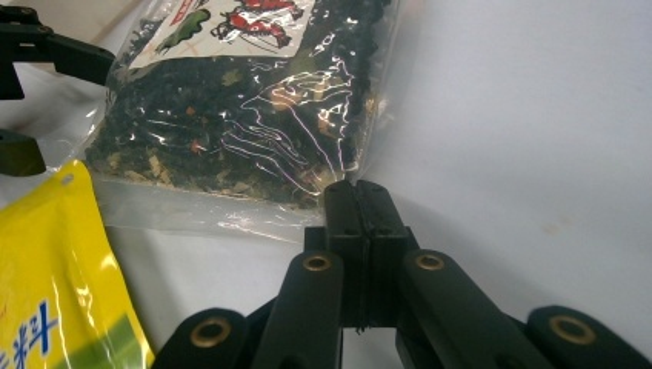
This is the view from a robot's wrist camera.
Question: Depth of pixel (569, 282) from the viewer? [cm]
Answer: about 9.4 cm

Question: Find the depth of pixel (523, 225). [cm]
Answer: about 10.4 cm

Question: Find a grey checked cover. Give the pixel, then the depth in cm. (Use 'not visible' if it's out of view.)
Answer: not visible

Question: What is the distance between the camera and the bag at pixel (248, 116)? [cm]
(Use 'not visible' if it's out of view.)
Answer: about 12.5 cm

